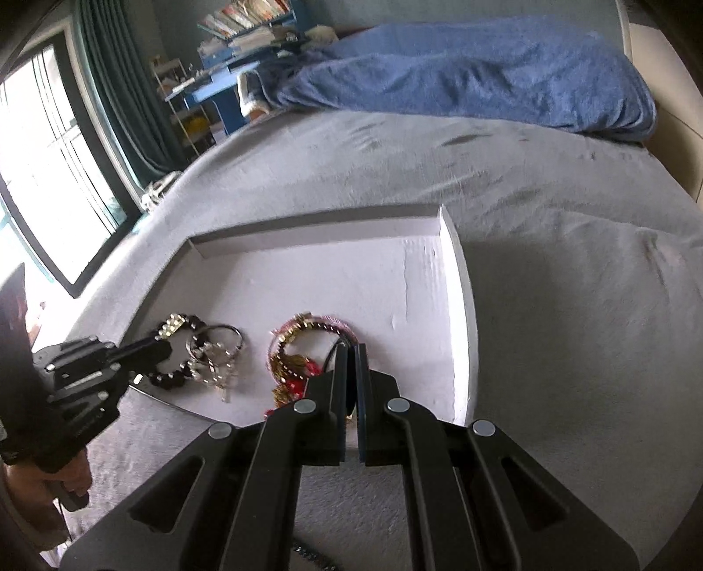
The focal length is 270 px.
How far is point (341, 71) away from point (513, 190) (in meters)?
0.721

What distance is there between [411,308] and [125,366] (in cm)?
21.0

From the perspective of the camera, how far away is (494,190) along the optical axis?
0.283m

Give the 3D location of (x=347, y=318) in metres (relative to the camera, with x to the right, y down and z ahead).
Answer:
(-0.001, 0.022, 0.201)

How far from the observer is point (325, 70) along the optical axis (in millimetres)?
671

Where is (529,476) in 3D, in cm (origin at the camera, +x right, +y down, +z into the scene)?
(4.6, 4.7, 4.4)

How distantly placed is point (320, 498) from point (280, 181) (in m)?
0.425

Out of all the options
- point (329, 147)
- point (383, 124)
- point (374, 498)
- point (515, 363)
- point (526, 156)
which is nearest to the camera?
point (374, 498)

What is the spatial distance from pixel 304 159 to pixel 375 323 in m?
0.385

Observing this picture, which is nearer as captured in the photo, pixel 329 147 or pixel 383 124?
pixel 329 147

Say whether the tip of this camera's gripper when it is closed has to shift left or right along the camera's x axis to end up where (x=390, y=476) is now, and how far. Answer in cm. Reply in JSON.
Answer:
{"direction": "right", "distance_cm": 2.3}

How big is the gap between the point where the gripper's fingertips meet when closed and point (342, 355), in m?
0.022

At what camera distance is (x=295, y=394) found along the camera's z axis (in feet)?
0.531

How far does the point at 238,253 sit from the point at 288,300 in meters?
0.111

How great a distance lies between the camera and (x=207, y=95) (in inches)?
43.59

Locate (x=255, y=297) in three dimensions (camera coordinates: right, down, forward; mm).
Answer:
(-85, 8, 239)

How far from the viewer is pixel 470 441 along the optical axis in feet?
0.202

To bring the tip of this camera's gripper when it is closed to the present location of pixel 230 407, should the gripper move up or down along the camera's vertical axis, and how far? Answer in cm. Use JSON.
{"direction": "down", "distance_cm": 5.0}

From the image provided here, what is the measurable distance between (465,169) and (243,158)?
0.493 metres

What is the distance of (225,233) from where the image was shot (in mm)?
275

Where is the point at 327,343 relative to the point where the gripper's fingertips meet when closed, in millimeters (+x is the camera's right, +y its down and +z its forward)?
(-16, 3, 61)

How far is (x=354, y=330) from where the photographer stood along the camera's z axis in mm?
193

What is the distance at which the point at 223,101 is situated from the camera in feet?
4.472

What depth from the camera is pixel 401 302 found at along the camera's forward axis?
0.199 metres

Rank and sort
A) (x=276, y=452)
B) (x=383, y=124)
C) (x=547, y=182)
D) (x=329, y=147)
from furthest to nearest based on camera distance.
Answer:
(x=383, y=124), (x=329, y=147), (x=547, y=182), (x=276, y=452)

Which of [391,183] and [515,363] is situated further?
[391,183]

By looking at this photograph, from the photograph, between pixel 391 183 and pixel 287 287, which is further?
pixel 391 183
